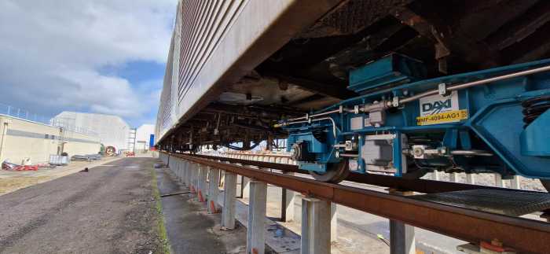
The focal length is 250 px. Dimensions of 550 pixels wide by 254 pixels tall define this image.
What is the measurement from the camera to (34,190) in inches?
336

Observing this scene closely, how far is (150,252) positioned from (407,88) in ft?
12.8

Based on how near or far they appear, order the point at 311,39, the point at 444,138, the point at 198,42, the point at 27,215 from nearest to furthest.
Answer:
1. the point at 444,138
2. the point at 311,39
3. the point at 198,42
4. the point at 27,215

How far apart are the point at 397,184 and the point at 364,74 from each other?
1.24 m

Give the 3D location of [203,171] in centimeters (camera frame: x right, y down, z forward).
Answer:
(-187, 115, 649)

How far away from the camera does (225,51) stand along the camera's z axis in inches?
105

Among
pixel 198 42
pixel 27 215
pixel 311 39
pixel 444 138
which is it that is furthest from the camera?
pixel 27 215

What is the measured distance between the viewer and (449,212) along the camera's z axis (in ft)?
4.37

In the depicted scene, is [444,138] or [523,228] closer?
[523,228]

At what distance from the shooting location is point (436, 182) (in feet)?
8.76

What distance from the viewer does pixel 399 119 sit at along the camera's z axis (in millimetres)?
2113

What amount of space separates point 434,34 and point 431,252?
4.67 m

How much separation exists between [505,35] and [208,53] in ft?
10.1

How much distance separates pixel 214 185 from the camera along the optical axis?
17.7 feet

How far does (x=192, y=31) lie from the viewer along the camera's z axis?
5078 mm

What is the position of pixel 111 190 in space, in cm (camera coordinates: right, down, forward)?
(-567, 220, 862)

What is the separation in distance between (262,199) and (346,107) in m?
1.68

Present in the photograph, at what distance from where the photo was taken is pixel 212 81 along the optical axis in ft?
9.93

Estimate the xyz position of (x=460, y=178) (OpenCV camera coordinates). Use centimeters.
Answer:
(875, 244, 1173)

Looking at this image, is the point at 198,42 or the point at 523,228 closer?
the point at 523,228

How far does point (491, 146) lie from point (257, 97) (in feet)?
10.8

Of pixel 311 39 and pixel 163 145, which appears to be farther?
pixel 163 145

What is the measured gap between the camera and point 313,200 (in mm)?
2225
